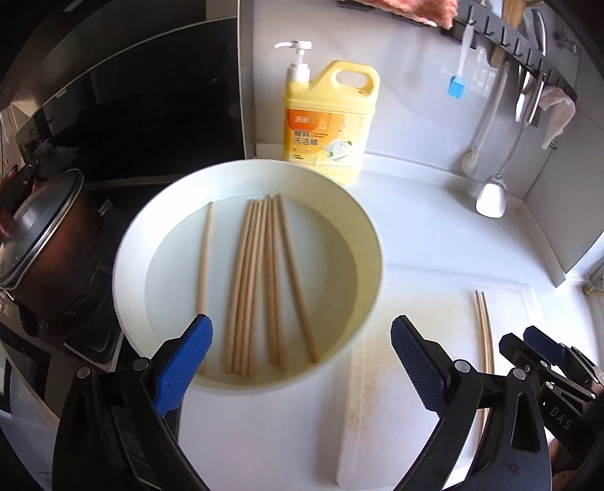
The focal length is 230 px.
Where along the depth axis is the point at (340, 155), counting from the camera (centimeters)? Approximately 35.2 centimeters
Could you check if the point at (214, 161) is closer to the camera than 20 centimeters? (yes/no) No
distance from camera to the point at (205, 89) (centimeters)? Approximately 26.7 centimeters
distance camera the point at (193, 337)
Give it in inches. Approximately 3.4 inches
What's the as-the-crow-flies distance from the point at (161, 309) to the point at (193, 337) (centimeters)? Approximately 17.8 centimeters
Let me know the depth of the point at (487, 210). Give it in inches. Approximately 15.3 inches
